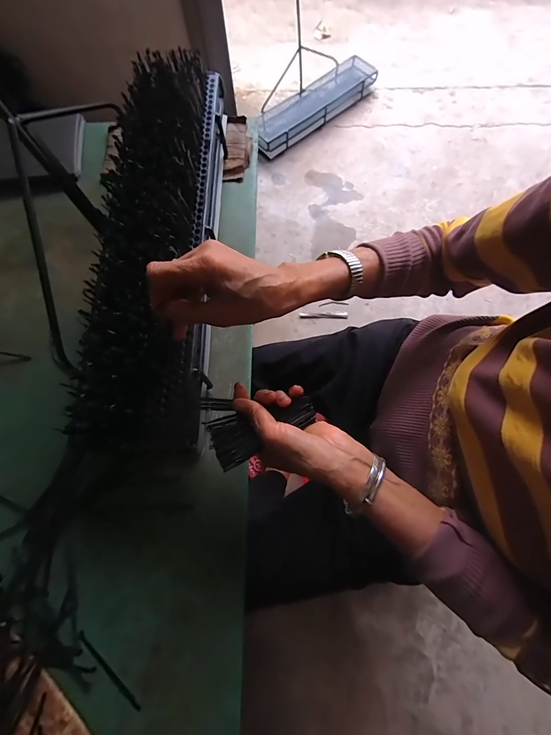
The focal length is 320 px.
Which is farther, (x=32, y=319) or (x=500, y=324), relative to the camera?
(x=32, y=319)

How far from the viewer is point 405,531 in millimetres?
283

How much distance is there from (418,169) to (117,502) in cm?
161.1

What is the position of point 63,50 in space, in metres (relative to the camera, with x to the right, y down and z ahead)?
(-0.797, -1.188, 1.201)

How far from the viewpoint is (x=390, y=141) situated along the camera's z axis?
1.43 meters

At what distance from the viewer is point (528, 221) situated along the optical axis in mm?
250

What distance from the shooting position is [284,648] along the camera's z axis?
839mm

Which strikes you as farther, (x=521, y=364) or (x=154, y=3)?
(x=154, y=3)

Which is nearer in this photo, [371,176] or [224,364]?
[224,364]

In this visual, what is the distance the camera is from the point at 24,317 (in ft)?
1.70

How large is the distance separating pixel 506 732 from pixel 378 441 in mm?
1020

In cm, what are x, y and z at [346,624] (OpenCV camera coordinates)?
(19.3, 70.0, 87.2)

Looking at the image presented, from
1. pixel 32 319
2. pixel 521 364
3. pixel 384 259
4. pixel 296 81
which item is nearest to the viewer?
pixel 521 364

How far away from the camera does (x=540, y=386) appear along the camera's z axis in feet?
0.76

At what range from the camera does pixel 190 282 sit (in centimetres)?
27.1

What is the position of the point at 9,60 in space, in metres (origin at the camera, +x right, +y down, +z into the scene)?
(-0.969, -1.119, 1.167)

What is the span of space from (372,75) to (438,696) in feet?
7.46

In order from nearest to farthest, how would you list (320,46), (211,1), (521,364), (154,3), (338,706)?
(521,364), (338,706), (211,1), (154,3), (320,46)

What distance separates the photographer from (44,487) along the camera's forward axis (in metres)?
0.42

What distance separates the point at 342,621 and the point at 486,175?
1.74 m

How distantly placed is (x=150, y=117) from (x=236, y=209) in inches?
6.86

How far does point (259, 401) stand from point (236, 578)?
0.789 feet

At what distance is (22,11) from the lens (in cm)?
109.0
